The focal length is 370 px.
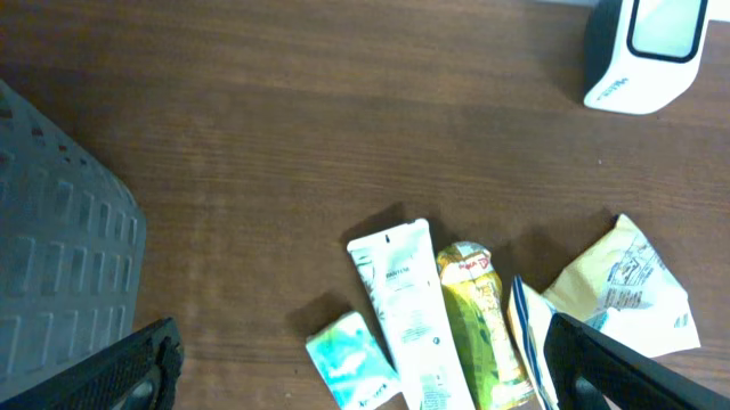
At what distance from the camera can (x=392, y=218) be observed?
367 millimetres

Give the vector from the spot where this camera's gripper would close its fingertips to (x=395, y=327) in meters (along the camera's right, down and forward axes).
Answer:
(0.025, 0.071, 0.223)

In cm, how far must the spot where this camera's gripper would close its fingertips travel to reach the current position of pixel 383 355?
23.9

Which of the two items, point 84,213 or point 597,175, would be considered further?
point 597,175

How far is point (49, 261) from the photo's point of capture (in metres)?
0.193

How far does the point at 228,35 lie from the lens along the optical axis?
398 mm

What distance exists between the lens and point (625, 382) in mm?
68

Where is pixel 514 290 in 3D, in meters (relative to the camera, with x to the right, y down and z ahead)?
(0.117, 0.067, 0.293)

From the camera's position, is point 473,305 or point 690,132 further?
point 690,132

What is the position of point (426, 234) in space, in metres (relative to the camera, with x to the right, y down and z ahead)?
(0.055, 0.026, 0.344)

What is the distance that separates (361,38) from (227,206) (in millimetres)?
234

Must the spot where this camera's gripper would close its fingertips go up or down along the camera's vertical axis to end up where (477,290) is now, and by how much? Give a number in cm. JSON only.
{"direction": "down", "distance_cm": 3.7}

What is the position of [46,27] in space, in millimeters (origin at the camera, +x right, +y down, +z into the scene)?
(-332, -185, 380)

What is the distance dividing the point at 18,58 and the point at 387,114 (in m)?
0.376

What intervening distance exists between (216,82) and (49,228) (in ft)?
0.781

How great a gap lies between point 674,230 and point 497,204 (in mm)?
198

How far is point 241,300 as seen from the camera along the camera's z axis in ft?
1.102

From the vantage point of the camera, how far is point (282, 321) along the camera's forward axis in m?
0.335

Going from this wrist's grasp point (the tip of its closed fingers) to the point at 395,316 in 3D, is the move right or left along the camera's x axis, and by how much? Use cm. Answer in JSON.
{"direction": "right", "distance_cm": 2.5}

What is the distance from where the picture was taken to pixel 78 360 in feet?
0.742

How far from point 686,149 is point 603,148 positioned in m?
0.102

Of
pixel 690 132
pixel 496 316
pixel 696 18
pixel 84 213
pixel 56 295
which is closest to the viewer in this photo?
pixel 56 295

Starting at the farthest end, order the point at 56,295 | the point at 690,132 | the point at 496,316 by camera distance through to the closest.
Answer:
the point at 690,132
the point at 496,316
the point at 56,295

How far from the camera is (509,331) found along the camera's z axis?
302mm

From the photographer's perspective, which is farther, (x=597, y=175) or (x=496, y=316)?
(x=597, y=175)

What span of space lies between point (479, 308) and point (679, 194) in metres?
0.287

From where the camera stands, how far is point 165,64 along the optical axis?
0.383m
